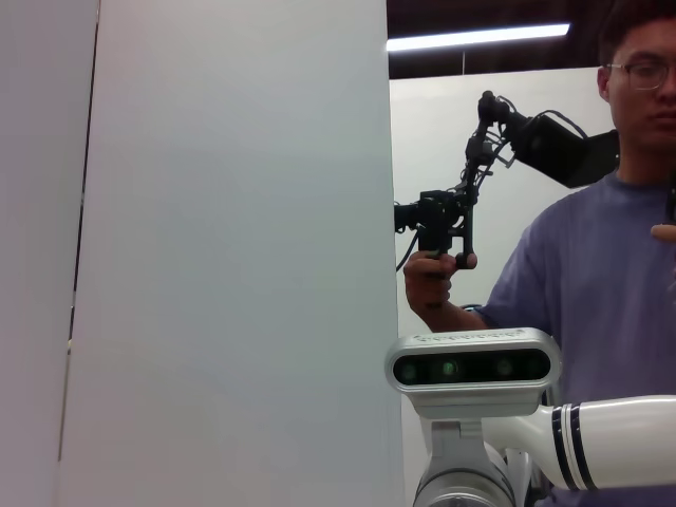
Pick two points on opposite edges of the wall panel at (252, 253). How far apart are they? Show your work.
Real span: about 39.1 cm
Opposite edges: (80, 253), (394, 253)
Span in pixels = 394 - 80 = 314 px
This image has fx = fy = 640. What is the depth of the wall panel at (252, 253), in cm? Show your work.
Depth = focal length * real span / span in pixels = 640 * 39.1 / 314 = 79.7 cm
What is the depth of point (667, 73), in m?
0.898
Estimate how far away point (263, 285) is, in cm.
80.2
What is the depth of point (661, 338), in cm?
91.0
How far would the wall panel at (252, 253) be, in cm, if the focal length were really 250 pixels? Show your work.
Depth = focal length * real span / span in pixels = 250 * 39.1 / 314 = 31.1 cm
